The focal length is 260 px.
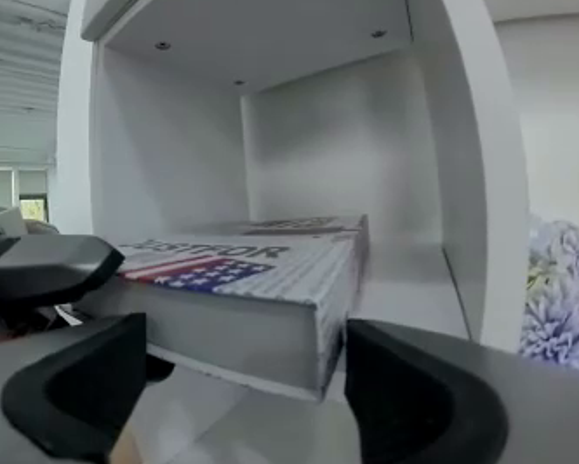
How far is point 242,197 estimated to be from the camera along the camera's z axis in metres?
0.383

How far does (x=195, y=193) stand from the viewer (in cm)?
30.0

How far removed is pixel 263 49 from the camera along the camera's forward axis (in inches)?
9.42

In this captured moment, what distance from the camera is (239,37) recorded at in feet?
0.687

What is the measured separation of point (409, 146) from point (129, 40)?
1.083 ft

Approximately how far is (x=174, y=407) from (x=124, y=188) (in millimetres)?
272

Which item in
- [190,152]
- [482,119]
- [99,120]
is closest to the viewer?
[482,119]

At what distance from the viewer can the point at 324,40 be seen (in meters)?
0.236

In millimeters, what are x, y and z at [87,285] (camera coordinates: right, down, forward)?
(-78, 25, 87)

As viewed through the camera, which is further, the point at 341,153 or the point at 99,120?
the point at 341,153

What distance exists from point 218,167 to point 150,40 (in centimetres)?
18.0

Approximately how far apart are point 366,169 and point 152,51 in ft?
0.948

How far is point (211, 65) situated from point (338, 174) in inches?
8.48

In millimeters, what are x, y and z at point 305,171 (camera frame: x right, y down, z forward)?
(24, -86, 369)

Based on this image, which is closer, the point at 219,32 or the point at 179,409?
the point at 219,32

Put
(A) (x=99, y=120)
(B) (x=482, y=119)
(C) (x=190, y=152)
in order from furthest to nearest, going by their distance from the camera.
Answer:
1. (C) (x=190, y=152)
2. (A) (x=99, y=120)
3. (B) (x=482, y=119)

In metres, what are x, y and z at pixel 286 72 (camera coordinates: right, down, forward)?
(0.001, -0.206, 0.302)

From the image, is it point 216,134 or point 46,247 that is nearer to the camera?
point 46,247

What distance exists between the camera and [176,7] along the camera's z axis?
150 millimetres

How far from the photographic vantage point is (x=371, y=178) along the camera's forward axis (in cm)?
32.9

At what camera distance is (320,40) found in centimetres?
23.5

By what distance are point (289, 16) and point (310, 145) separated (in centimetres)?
18.5

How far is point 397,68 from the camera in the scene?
0.283 m
